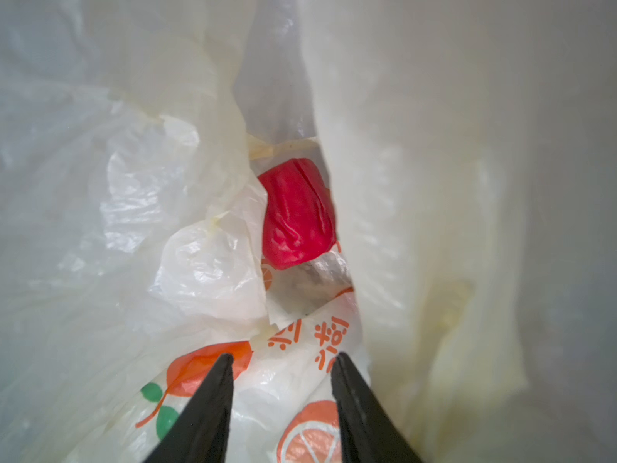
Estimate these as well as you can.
Tell me the distance from the viewpoint to the spot at pixel [349, 442].
a. 3 in b. 2 in
a
Tell me the distance from the viewpoint to the spot at pixel [236, 388].
a. 14 in b. 6 in c. 30 in d. 65 in
b
Tell me the distance from the viewpoint to the spot at pixel [353, 385].
a. 6 in b. 3 in
b
Tell me the distance from the viewpoint to the spot at pixel [353, 444].
a. 7 in b. 2 in c. 5 in d. 3 in
d
